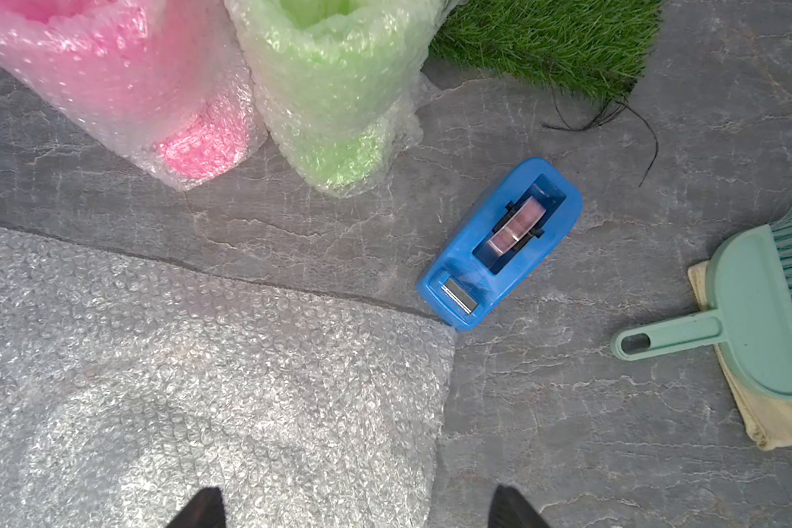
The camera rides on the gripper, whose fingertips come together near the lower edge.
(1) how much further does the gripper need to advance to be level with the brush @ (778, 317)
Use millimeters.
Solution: 197 mm more.
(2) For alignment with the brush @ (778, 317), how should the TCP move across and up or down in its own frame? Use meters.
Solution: It's 0.308 m to the right and 0.068 m down in the gripper's frame.
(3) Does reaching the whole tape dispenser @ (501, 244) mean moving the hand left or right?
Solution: Confirmed: right.
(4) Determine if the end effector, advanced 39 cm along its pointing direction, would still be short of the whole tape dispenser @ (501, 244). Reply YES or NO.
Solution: NO.
